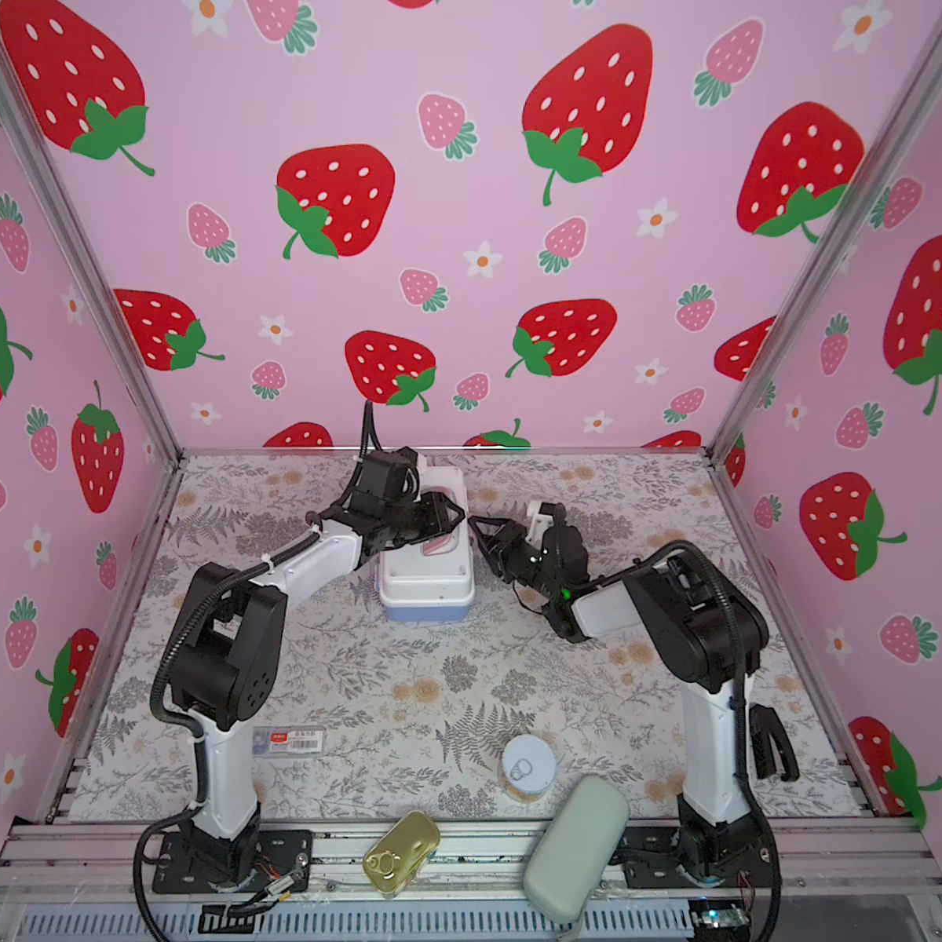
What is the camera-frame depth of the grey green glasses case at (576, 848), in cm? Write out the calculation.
Edges: (542, 915), (609, 780)
Physical size: about 18.7 cm
Size in the image = sqrt((609 - 542)^2 + (915 - 780)^2) = 151 px
Focal length: about 570 px
Distance from the camera = focal length * physical size / size in the image = 570 * 18.7 / 151 = 70.6 cm
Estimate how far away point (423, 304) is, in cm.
102.6
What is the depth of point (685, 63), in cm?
75.3
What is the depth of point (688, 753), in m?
0.66
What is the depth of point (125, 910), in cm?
71.9
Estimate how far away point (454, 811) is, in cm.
79.8
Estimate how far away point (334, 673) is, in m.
0.92
